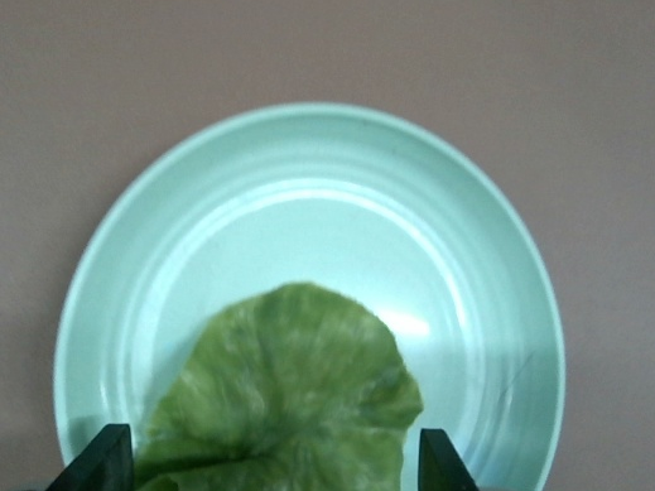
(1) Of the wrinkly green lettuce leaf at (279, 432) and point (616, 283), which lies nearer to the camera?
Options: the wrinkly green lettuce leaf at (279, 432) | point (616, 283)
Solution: the wrinkly green lettuce leaf at (279, 432)
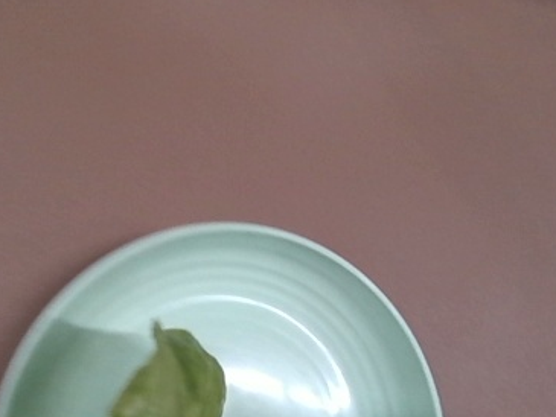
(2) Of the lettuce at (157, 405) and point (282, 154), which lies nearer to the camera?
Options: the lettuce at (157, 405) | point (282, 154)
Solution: the lettuce at (157, 405)
